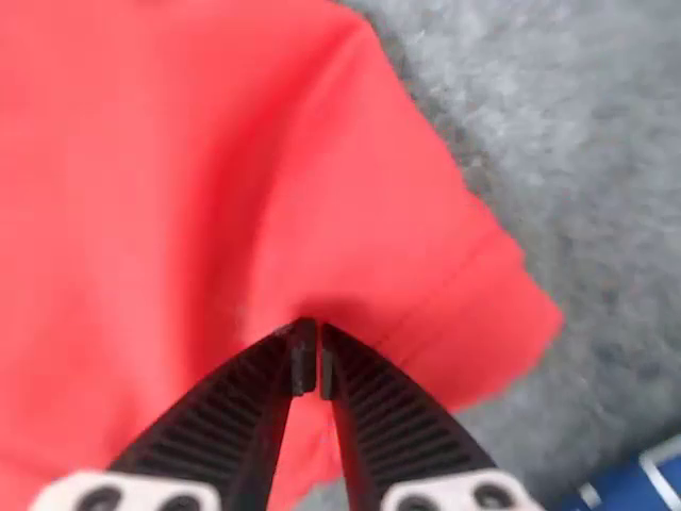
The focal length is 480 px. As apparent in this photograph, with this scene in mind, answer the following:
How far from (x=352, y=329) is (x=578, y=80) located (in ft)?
0.291

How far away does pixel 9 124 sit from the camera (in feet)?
0.383

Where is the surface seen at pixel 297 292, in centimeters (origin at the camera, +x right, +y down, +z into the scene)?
(-1.5, 1.0, 13.3)

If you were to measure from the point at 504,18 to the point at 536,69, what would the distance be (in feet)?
0.049

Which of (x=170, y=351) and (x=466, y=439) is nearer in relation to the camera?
(x=466, y=439)

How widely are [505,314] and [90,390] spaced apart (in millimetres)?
121

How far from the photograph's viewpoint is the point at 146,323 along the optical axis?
132 mm

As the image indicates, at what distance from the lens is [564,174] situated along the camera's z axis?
13.1cm

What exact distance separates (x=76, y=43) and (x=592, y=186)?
0.135m

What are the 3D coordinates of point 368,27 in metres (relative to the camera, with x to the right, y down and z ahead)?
(0.004, -0.054, 0.114)

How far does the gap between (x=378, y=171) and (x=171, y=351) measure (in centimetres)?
7.5

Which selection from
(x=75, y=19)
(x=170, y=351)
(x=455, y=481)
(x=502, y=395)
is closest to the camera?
(x=455, y=481)

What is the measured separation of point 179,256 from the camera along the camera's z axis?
0.411 feet

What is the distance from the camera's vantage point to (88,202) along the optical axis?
0.405 ft

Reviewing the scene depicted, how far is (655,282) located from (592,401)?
0.043 metres

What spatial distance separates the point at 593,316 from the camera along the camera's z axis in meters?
0.146

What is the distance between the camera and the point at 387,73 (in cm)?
11.6

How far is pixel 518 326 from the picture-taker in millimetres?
133

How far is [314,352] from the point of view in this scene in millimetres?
120

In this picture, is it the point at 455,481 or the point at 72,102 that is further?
the point at 72,102

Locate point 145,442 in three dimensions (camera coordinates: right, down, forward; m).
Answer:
(-0.036, 0.033, 0.085)

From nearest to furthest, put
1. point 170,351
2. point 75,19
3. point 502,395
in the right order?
point 75,19, point 170,351, point 502,395
